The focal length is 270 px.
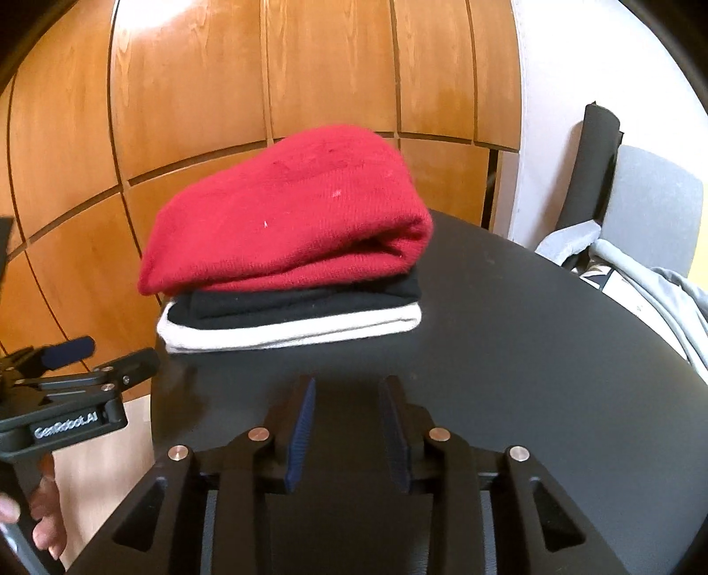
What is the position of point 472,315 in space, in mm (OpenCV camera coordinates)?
(107, 4, 219)

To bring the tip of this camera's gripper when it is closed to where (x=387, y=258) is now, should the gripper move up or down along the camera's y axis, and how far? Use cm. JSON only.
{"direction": "up", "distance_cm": 7.0}

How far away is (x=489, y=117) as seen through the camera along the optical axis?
0.710 m

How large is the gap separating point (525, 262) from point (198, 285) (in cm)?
36.3

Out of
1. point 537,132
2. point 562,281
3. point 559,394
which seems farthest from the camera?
point 537,132

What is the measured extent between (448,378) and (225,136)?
665 mm

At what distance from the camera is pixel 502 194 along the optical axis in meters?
0.977

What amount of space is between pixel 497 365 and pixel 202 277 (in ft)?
0.713

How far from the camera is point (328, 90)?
1.721ft

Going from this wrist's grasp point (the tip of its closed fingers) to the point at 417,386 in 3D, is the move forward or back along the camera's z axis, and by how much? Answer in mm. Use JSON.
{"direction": "forward", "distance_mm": 37}

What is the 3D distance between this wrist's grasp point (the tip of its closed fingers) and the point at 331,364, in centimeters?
5.7

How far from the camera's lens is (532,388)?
0.500ft

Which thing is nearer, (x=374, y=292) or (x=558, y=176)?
(x=374, y=292)

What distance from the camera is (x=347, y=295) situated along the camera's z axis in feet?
0.645

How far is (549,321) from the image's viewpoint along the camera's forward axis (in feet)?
0.672

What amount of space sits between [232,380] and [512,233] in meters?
1.400

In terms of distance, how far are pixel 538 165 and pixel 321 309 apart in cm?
132.5

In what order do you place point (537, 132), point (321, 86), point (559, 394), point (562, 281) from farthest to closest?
point (537, 132), point (321, 86), point (562, 281), point (559, 394)

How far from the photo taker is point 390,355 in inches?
7.44

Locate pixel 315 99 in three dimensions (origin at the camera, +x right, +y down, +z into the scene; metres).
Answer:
(-0.082, -0.525, 0.529)

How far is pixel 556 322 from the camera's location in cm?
20.4

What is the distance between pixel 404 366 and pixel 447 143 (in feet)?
2.820

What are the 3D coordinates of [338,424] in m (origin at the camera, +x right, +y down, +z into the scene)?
(-0.006, 0.066, 0.148)

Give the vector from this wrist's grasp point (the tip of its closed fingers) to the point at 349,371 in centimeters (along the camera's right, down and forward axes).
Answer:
(0.0, 0.4, 5.0)

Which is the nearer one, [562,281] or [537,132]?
[562,281]

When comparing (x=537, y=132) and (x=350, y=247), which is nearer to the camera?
(x=350, y=247)

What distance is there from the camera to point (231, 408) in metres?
0.157
